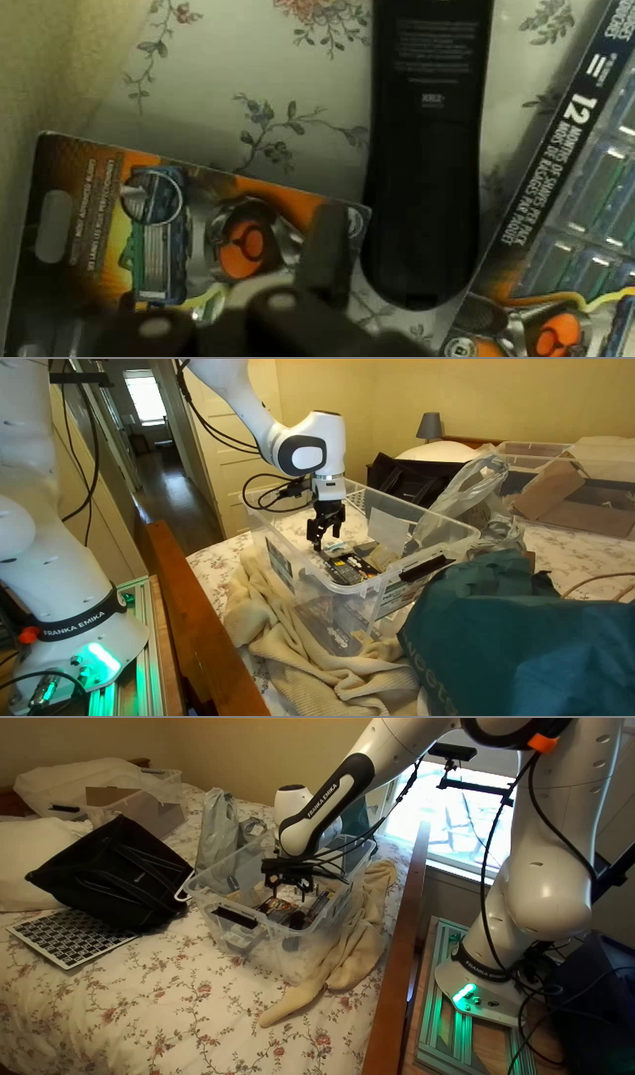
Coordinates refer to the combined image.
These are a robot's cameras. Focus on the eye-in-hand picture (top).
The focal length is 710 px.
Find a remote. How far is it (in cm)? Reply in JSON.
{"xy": [434, 69], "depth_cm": 26.9}
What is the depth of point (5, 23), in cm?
25.2
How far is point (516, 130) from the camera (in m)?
0.308
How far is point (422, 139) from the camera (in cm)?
27.9
